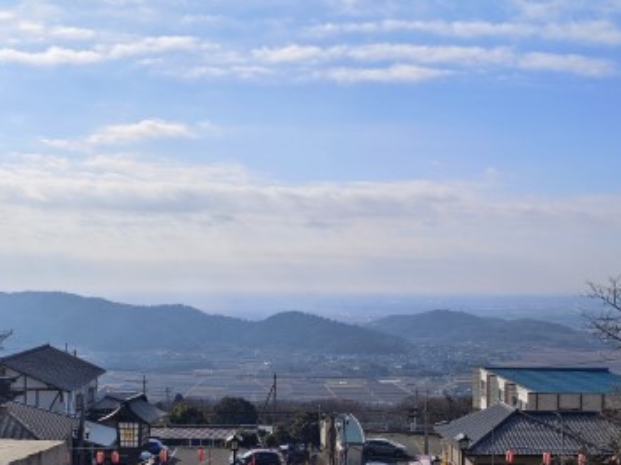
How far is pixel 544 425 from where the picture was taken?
29.6 metres

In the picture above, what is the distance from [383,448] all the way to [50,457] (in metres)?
38.9

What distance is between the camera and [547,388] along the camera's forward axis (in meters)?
39.6

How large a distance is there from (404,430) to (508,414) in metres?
26.8

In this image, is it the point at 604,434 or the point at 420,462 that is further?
the point at 604,434

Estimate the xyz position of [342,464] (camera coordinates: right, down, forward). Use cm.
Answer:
(134, 972, 3316)

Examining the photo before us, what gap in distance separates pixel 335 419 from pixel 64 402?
13.7 m

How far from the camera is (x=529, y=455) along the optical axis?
93.0ft

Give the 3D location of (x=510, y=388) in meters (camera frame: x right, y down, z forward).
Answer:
(10.38, 8.10, 41.43)

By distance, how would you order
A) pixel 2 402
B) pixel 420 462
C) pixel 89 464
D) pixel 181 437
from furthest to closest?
pixel 181 437
pixel 89 464
pixel 420 462
pixel 2 402

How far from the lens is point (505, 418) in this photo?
30.2 m

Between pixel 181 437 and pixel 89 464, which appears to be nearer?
pixel 89 464

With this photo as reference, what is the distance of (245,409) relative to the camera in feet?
164

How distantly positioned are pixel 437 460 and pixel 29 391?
20.0 metres

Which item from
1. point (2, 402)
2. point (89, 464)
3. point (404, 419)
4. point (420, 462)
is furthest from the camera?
point (404, 419)

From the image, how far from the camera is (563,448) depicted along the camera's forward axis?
2875 centimetres

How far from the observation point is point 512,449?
2843cm

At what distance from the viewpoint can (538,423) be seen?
2982cm

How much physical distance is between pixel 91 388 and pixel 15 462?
142ft

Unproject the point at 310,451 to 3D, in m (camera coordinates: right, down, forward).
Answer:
(0.00, 11.79, 42.51)

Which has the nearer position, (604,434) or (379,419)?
(604,434)

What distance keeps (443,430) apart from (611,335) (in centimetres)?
2057

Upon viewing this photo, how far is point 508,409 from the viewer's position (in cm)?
3155
